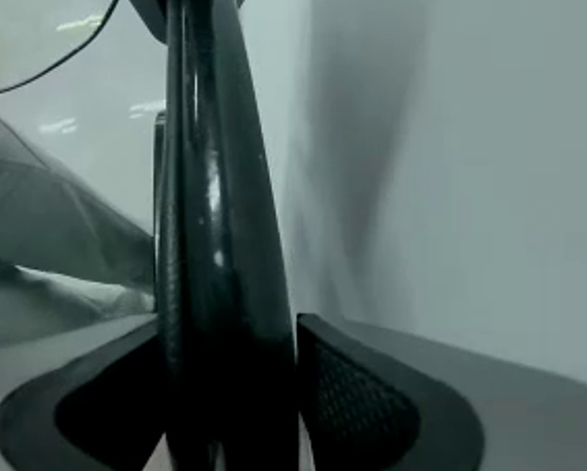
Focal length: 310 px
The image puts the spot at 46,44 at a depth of 1228 mm.
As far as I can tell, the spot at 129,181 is 1058 mm from the camera.
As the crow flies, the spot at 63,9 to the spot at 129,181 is 1522 mm.
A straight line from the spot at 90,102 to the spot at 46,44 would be 691 mm long.
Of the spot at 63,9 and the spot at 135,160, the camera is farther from the spot at 63,9.
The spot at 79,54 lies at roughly 1219 mm from the camera.
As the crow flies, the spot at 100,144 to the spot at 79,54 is 669 mm.
